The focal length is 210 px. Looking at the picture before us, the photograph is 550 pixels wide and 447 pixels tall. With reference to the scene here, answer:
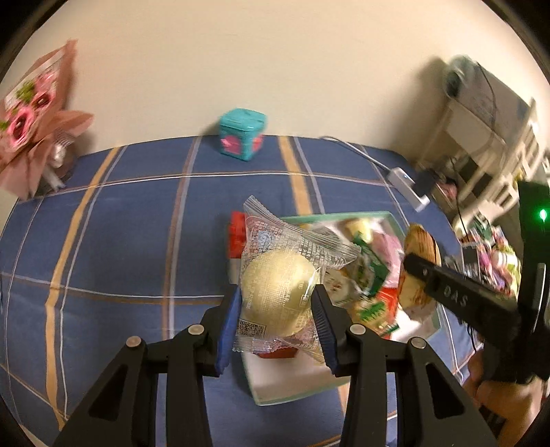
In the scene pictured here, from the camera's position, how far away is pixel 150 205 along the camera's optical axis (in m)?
0.31

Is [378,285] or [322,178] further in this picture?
[322,178]

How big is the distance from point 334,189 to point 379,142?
312 millimetres

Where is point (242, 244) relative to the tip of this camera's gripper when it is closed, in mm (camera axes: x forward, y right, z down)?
(120, -37, -25)

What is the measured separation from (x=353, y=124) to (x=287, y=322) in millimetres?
549

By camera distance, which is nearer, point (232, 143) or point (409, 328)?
point (409, 328)

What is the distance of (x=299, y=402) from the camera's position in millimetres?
191

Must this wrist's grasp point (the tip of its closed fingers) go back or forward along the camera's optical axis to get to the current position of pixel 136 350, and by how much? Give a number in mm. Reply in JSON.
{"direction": "back", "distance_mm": 71}

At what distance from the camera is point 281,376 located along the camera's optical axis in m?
0.21

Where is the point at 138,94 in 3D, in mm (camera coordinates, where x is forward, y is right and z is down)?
(321, -305, -320)

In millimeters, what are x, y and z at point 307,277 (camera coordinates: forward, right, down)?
(127, 21, 26)

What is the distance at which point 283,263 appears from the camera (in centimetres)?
12.2

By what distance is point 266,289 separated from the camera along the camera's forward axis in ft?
0.38

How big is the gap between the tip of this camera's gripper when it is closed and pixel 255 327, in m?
0.03

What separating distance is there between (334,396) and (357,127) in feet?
1.97

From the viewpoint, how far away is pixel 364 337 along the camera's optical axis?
71mm

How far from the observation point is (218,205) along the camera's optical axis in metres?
0.33

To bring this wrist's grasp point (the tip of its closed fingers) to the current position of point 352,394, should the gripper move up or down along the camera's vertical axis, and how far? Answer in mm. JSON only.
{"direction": "down", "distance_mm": 17}

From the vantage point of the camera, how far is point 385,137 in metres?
0.52

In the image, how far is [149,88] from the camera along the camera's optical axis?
320 millimetres

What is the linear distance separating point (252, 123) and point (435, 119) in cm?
60.5

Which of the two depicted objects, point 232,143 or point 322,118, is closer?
point 232,143

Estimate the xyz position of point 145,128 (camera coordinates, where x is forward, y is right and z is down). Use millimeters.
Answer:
(394, -312, -261)

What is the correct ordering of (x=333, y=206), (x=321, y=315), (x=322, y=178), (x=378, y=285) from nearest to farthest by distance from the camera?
1. (x=321, y=315)
2. (x=378, y=285)
3. (x=333, y=206)
4. (x=322, y=178)

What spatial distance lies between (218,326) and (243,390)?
180 mm

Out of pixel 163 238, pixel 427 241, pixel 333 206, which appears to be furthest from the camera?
pixel 333 206

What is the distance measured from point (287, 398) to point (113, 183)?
1.544ft
